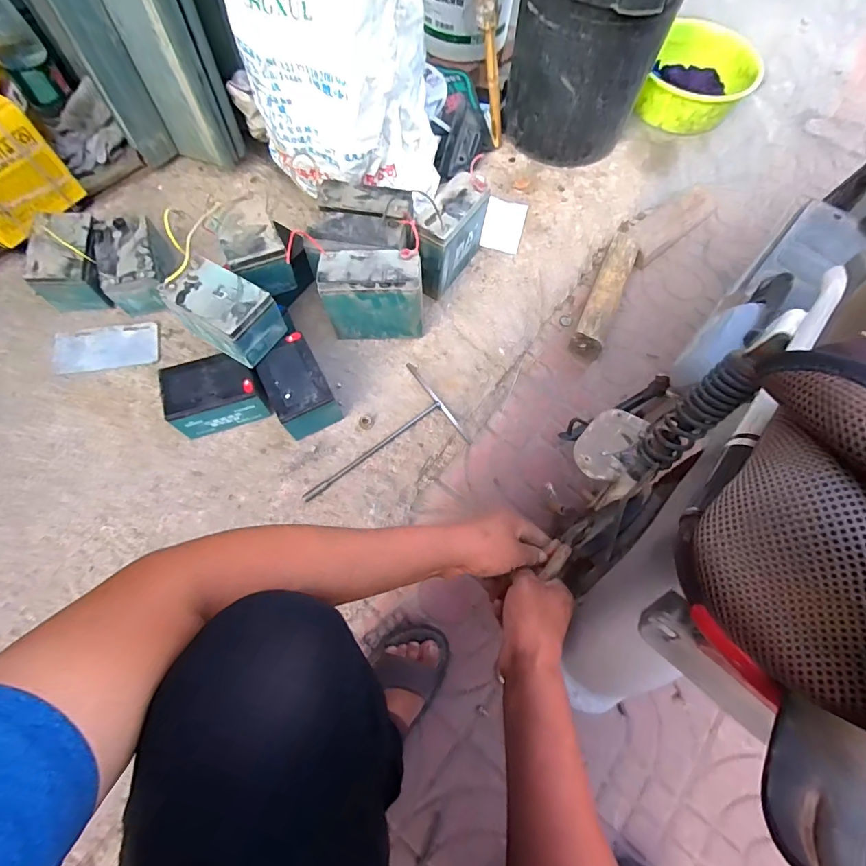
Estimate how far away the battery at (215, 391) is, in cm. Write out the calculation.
Edge pixels: (163, 410), (260, 384)
Physical span ≈ 17.7 cm
Span in the image = √((260 − 163)² + (410 − 384)²) = 100 px
Focal length ≈ 440 px
Depth = focal length × physical span ÷ span in the image = 440 × 17.7 ÷ 100 = 77.9 cm
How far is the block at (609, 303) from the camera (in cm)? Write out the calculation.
Edge pixels: (629, 236), (581, 356)
Physical span ≈ 28.7 cm
Span in the image = √((629 − 581)² + (356 − 236)²) = 129 px
Depth = focal length × physical span ÷ span in the image = 440 × 28.7 ÷ 129 = 97.9 cm
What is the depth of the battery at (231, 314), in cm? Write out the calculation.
Edge pixels: (160, 285), (266, 354)
Physical span ≈ 21.0 cm
Span in the image = √((266 − 160)² + (354 − 285)²) = 126 px
Depth = focal length × physical span ÷ span in the image = 440 × 21.0 ÷ 126 = 73.3 cm
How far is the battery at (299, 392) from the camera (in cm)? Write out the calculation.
Edge pixels: (277, 344), (322, 430)
Physical span ≈ 17.4 cm
Span in the image = √((322 − 277)² + (430 − 344)²) = 97 px
Depth = focal length × physical span ÷ span in the image = 440 × 17.4 ÷ 97 = 78.9 cm
